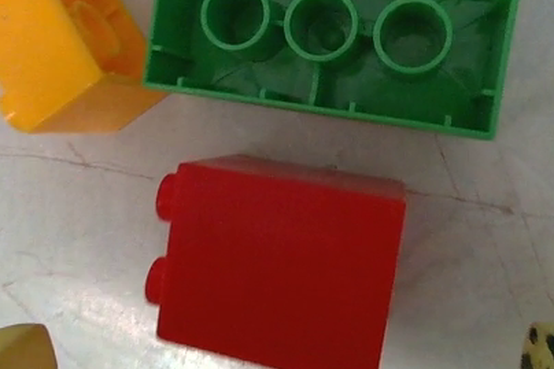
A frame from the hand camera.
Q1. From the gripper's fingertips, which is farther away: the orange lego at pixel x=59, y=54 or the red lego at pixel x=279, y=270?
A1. the orange lego

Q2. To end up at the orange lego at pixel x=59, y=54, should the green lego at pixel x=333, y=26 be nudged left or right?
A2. left

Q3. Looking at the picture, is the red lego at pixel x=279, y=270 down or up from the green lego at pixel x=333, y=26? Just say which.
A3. down

